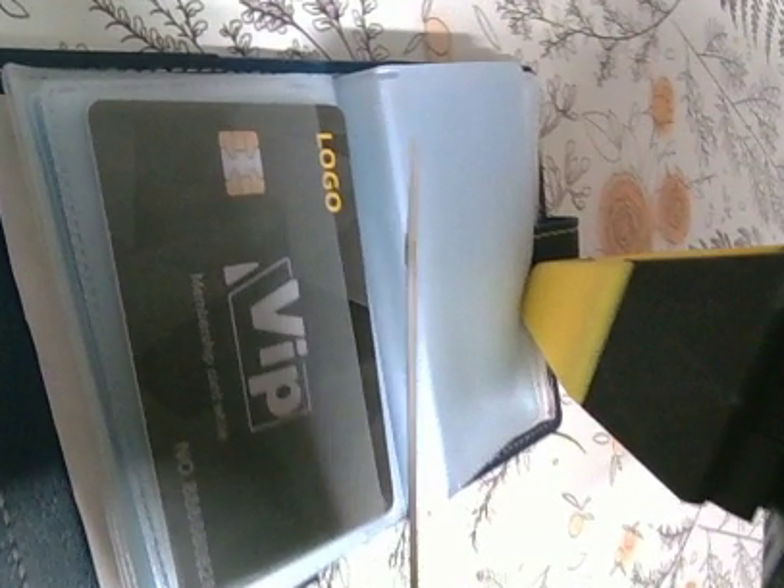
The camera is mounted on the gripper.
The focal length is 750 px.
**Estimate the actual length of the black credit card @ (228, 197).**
84 millimetres

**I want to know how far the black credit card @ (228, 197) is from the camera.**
131 millimetres

